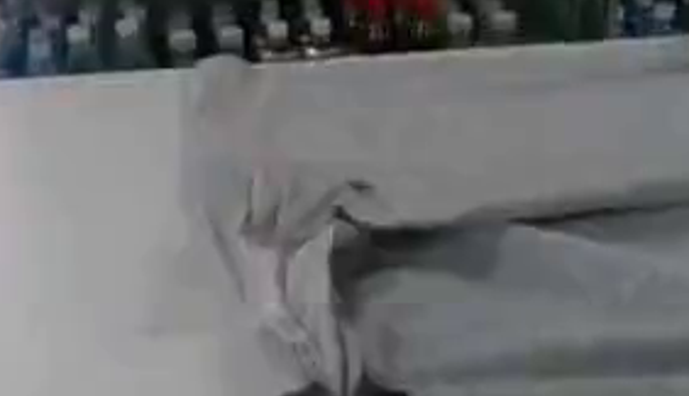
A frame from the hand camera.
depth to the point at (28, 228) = 28 cm
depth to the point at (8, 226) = 28 cm
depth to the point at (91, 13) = 116 cm
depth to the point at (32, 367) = 22 cm
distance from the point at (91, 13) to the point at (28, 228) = 95 cm
